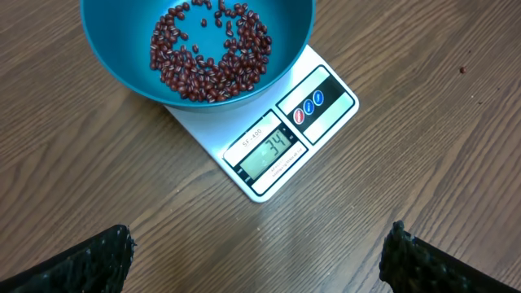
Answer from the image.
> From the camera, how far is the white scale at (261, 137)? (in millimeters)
Its depth is about 257 mm.
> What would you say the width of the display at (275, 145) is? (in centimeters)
Best guess: 2 cm.
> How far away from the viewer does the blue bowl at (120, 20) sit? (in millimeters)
Somewhere near 216 mm.
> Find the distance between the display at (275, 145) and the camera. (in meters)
Around 0.26 m.
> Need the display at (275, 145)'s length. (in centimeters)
Maybe 5 cm.
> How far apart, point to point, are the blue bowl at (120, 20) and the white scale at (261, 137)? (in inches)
About 6 in, straight-line.
